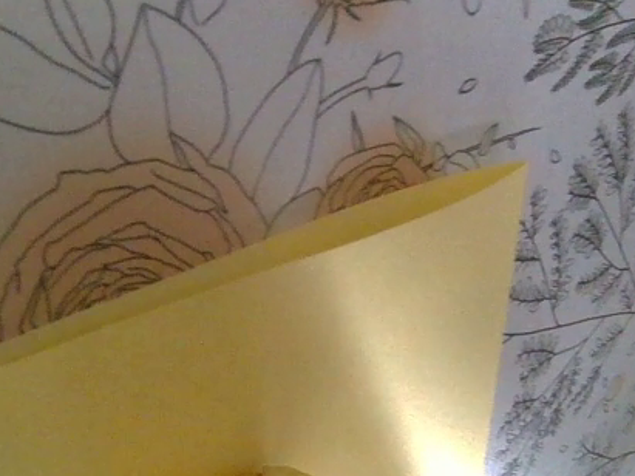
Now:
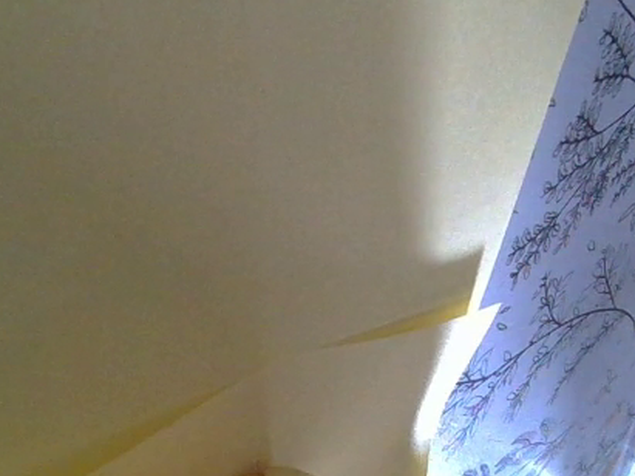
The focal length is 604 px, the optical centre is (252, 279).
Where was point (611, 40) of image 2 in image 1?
[529, 352]
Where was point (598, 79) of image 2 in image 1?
[526, 376]
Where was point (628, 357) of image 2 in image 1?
out of view
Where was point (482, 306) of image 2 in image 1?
out of view
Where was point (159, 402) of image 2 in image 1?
out of view
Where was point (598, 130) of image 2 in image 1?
[539, 396]
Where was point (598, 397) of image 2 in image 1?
out of view
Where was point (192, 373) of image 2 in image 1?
out of view
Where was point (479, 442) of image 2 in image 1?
out of view
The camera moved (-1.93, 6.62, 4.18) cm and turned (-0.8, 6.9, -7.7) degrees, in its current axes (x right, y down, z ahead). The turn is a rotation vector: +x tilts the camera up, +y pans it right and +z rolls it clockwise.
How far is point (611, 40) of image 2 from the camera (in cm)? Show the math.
Match in image 1: (529, 352)
Lens distortion: small
With the camera's turn undone = (529, 352) rotated by (0.8, -6.9, 7.7) degrees = (434, 370)
Shift in y = 370 − 40 = 330 px
Pixels from centre = 370 − 279 = 91 px
Depth = (focal length × move down − pixels from centre × move ahead) / shift = (604 × 6.62 − 91 × 4.18) / 330 = (3998.48 − 380.38) / 330 = 3618.1 / 330 = 11.0 cm
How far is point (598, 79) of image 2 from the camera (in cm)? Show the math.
Match in image 1: (526, 376)
Lens distortion: small
With the camera's turn undone = (526, 376) rotated by (0.8, -6.9, 7.7) degrees = (428, 393)
Shift in y = 393 − 79 = 314 px
Pixels from centre = 393 − 279 = 114 px
Depth = (focal length × move down − pixels from centre × move ahead) / shift = (604 × 6.62 − 114 × 4.18) / 314 = (3998.48 − 476.52) / 314 = 3521.96 / 314 = 11.2 cm
